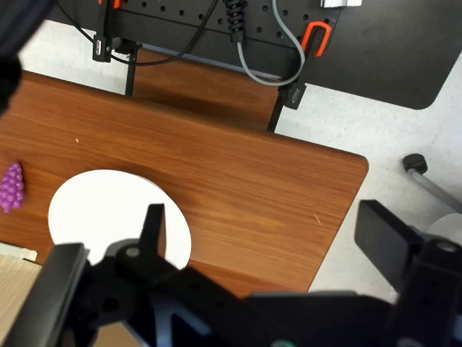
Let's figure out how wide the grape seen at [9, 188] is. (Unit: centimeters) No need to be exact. 4 cm.
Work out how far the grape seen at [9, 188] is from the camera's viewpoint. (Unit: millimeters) 543 mm.
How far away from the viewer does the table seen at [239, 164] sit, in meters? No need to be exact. 0.49 m.
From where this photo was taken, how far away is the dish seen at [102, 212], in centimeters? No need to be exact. 55 cm.
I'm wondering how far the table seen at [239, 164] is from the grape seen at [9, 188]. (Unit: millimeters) 353 mm.
